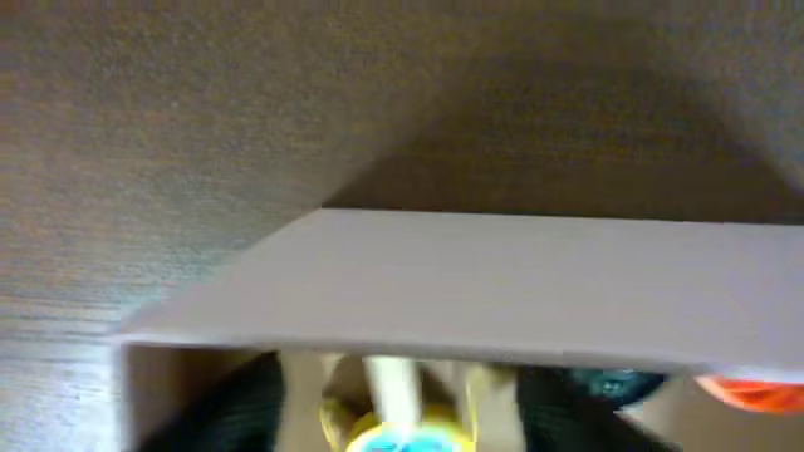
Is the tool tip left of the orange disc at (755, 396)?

yes

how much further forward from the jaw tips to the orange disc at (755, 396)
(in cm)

approximately 2.4cm

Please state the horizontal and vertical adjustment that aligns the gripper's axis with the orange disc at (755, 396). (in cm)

11.6cm right, then 3.6cm down

